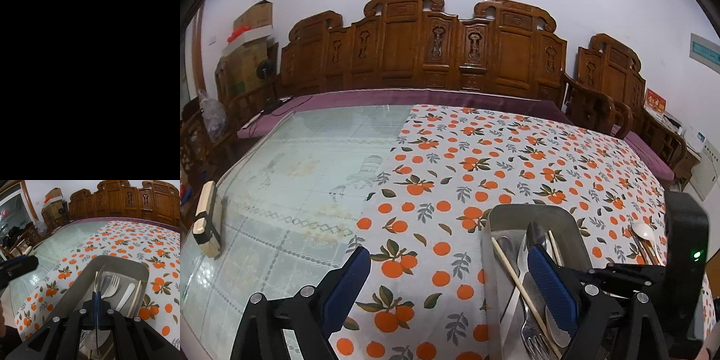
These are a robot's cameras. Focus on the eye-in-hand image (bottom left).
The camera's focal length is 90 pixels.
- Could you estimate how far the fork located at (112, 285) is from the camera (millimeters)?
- About 172 mm
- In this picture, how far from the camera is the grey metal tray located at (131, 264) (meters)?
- About 0.157 m
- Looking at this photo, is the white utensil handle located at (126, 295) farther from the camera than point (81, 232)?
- No
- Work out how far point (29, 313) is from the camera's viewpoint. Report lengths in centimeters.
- About 19.2 cm
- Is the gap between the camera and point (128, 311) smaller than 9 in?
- Yes
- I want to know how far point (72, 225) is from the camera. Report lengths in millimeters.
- About 752 mm
